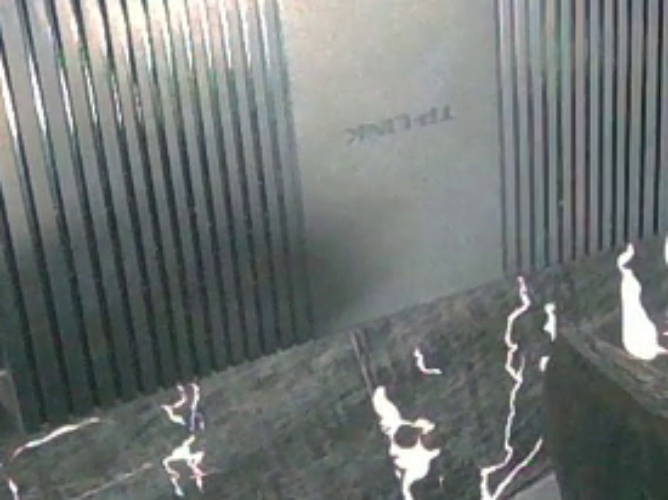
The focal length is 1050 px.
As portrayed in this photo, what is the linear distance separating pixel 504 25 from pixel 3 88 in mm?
82

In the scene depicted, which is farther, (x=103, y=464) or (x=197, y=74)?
(x=103, y=464)

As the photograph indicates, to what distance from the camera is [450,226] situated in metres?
0.182

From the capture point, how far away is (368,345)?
8.48 inches

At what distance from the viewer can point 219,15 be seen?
150 millimetres

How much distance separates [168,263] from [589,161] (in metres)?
0.080

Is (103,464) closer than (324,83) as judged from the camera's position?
No

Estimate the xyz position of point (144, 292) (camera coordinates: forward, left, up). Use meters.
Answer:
(0.159, 0.029, -0.006)

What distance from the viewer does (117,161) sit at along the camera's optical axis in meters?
0.149

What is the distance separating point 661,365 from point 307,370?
0.321 feet

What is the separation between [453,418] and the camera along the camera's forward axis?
23.2cm

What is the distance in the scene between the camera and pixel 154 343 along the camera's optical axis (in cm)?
16.2

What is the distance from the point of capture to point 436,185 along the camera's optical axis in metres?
0.178

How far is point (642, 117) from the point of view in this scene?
0.195 m

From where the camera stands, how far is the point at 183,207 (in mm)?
157

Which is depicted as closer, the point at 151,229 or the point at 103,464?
the point at 151,229

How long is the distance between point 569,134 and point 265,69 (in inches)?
2.39

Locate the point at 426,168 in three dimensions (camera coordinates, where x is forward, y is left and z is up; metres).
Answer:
(0.176, -0.015, 0.014)

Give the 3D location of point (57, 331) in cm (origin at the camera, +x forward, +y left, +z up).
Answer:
(15.3, 4.1, -1.2)

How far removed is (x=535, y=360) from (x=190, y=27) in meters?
0.125
